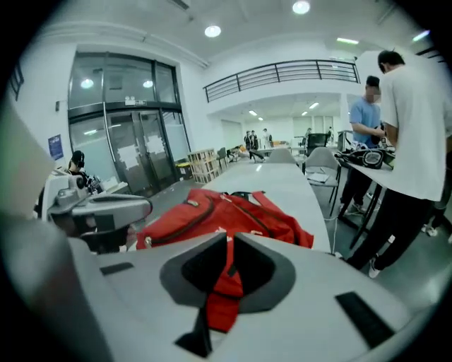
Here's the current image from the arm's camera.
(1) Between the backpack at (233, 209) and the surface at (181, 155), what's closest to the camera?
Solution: the backpack at (233, 209)
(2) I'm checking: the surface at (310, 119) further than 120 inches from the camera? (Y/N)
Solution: Y
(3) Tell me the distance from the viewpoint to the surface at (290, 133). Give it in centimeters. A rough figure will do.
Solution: 557 centimeters
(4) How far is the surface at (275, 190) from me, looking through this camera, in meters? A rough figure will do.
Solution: 0.54 meters
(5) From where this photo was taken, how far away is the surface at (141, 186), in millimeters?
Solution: 2451 millimeters
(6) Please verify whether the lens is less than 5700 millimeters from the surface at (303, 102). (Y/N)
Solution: Y
